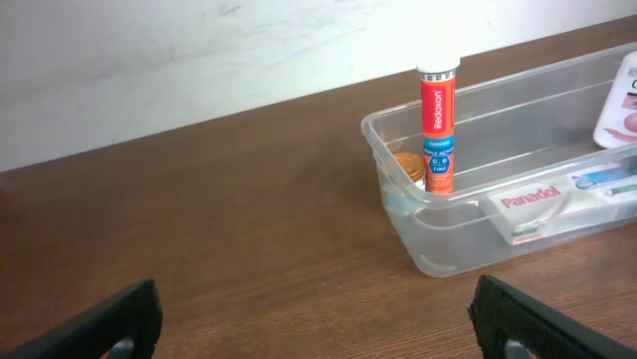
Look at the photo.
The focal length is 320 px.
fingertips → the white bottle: 15.4 inches
